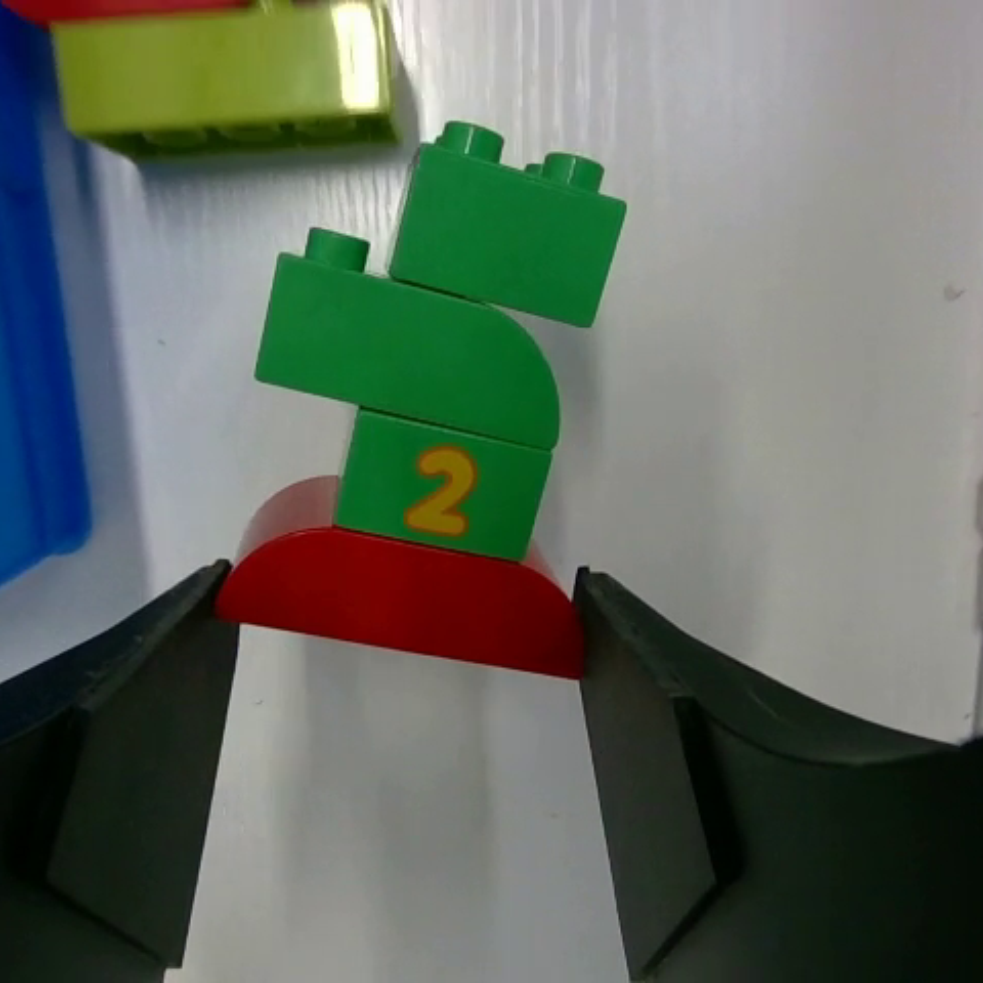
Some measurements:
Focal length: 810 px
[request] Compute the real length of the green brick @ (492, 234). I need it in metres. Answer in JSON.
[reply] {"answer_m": 0.031}
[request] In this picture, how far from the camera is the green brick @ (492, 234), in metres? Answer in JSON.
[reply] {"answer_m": 0.116}
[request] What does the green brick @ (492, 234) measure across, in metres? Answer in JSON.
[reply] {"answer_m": 0.019}
